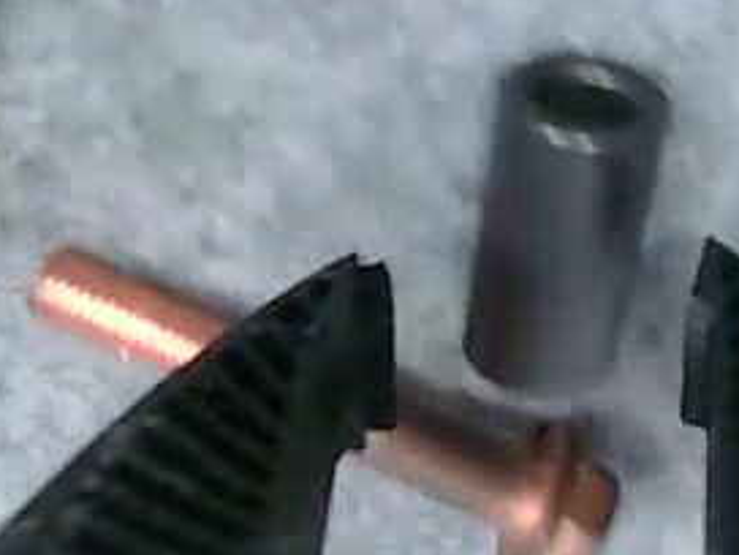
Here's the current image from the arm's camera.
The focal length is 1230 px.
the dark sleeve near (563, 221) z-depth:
5 in
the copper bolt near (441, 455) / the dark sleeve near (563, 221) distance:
2 in
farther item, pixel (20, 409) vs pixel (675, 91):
pixel (20, 409)
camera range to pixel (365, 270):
5 in
